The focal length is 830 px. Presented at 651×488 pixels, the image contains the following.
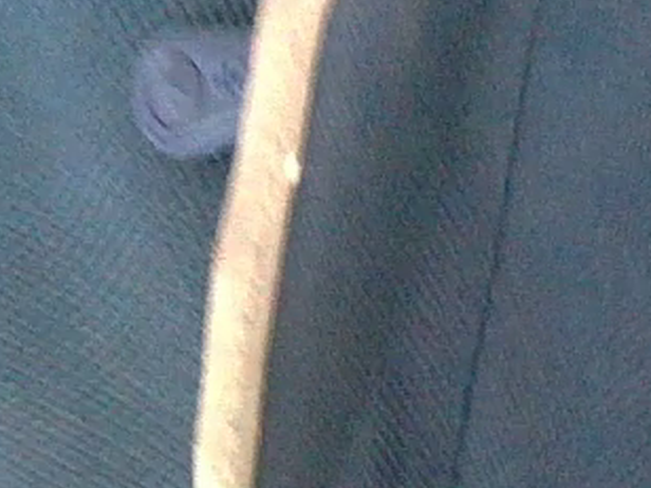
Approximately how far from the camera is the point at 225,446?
0.094 metres

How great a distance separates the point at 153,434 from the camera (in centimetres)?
11.9

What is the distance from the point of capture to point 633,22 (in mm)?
75

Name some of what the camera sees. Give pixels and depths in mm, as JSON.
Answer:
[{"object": "bag", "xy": [565, 263], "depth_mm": 77}]

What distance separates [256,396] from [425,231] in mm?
26

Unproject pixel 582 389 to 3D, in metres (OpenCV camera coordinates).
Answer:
(0.024, 0.013, 0.073)

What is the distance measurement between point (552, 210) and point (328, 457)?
37mm

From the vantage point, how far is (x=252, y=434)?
0.093m

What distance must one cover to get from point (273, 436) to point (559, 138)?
0.045 meters

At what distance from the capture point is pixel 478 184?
85 mm

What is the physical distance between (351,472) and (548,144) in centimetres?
4.1

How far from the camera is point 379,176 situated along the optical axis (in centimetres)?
9.1

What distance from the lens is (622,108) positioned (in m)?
0.075

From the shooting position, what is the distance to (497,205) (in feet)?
0.272

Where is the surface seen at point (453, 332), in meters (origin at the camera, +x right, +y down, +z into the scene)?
(0.013, 0.009, 0.084)
